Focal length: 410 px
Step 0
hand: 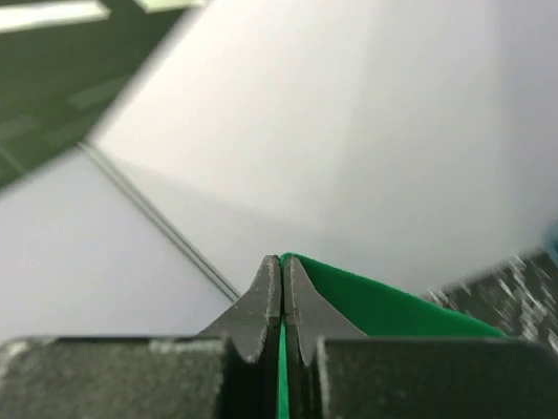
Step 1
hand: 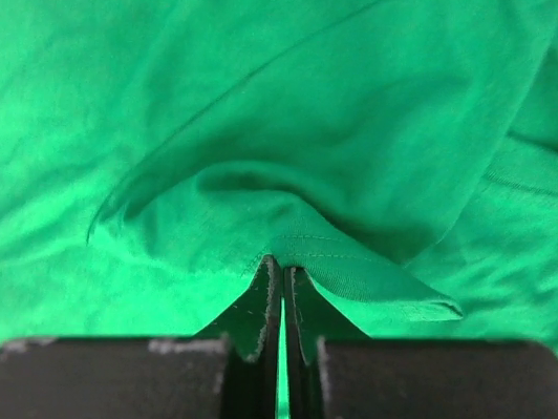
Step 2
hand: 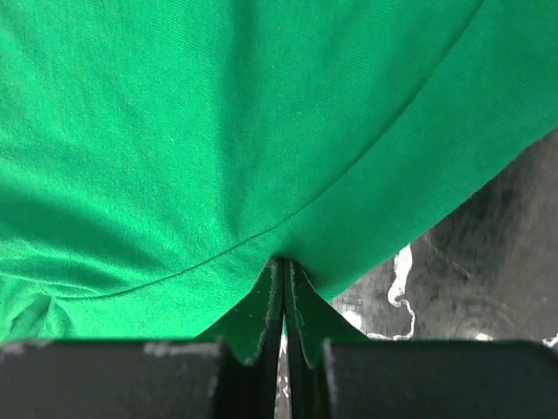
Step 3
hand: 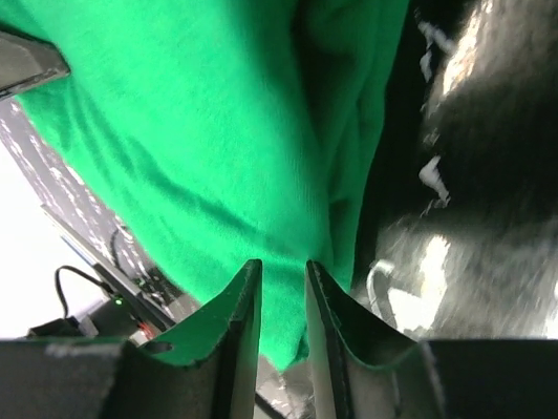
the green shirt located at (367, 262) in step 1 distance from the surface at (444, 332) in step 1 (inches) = 2.8
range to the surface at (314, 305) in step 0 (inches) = 3.9
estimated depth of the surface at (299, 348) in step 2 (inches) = 2.9
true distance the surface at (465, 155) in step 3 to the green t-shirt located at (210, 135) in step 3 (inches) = 3.0
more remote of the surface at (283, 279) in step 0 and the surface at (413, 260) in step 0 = surface at (413, 260) in step 0
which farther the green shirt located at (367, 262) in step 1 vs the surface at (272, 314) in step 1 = green shirt located at (367, 262) in step 1
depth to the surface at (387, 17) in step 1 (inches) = 5.1
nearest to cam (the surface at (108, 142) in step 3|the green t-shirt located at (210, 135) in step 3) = green t-shirt located at (210, 135) in step 3
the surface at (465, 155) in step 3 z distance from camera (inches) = 3.9
